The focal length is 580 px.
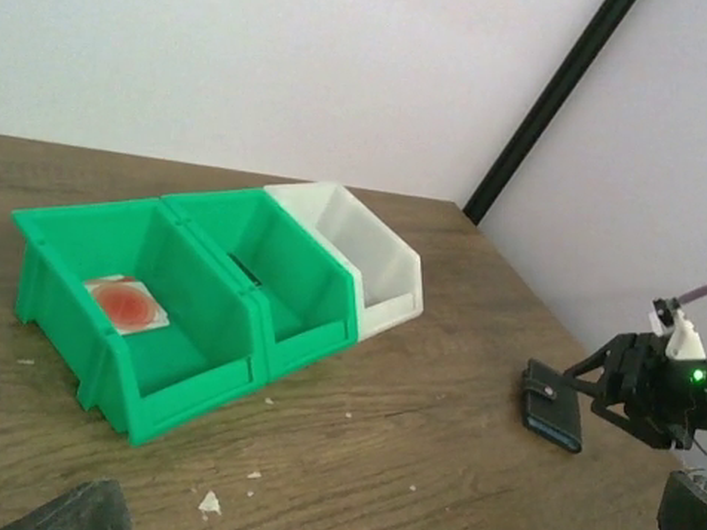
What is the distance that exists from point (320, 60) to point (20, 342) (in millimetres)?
469

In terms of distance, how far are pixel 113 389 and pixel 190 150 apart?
415mm

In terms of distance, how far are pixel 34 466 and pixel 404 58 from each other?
634 millimetres

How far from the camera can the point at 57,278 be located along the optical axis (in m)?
0.395

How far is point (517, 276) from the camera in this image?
917 millimetres

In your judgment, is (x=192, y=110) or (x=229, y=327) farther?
(x=192, y=110)

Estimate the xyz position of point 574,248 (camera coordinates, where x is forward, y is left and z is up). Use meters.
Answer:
(0.915, -0.354, 0.026)

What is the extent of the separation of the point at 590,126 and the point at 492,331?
393 millimetres

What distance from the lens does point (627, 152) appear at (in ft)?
2.808

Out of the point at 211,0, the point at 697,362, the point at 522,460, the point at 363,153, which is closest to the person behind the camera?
the point at 697,362

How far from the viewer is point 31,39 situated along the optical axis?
1.882 ft

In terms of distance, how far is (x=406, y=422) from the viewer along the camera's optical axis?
546 millimetres

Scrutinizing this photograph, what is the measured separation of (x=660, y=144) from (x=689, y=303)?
0.760ft

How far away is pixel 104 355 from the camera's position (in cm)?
37.6

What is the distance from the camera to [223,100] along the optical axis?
0.705m

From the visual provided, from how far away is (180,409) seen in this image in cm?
40.6

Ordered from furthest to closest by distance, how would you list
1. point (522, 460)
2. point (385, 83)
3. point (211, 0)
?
point (385, 83), point (211, 0), point (522, 460)

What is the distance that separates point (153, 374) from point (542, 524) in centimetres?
37.3

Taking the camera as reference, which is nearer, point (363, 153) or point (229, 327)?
point (229, 327)

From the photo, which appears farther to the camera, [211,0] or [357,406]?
[211,0]

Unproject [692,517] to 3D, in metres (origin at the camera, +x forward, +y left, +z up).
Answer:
(0.079, -0.050, -0.037)

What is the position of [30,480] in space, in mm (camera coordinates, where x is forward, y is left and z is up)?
(361, 199, -133)

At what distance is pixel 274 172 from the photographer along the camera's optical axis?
811 mm
